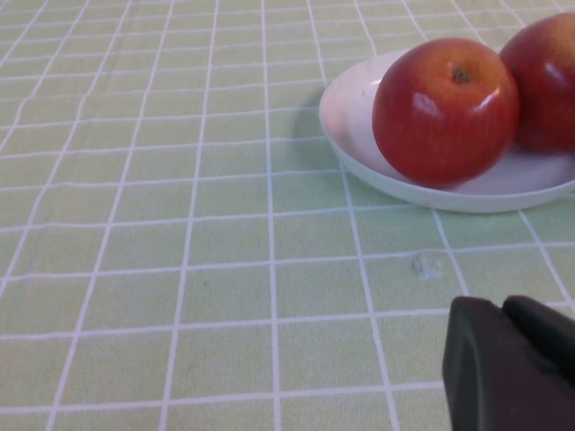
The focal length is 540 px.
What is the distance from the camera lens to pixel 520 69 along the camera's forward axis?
1.031 ft

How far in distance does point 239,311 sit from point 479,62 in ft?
0.59

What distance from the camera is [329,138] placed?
1.137 feet

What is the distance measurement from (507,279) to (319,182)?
126 millimetres

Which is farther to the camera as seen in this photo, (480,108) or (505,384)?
(480,108)

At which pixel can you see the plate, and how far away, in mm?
[346,111], 397 mm

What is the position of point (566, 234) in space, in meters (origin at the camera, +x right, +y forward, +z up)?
(0.154, 0.300, -0.007)

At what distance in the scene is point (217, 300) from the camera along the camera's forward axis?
278 millimetres

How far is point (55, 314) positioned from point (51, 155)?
0.491 feet

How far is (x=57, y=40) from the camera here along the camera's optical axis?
529 millimetres

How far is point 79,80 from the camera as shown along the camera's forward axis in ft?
1.53

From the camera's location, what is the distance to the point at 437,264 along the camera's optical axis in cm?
28.8

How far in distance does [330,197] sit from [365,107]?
0.348ft

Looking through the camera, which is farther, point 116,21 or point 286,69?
point 116,21

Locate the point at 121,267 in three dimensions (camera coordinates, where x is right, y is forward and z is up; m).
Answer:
(-0.089, 0.299, -0.025)

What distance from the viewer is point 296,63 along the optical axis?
47.0 cm

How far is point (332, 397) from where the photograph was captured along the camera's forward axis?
235 millimetres
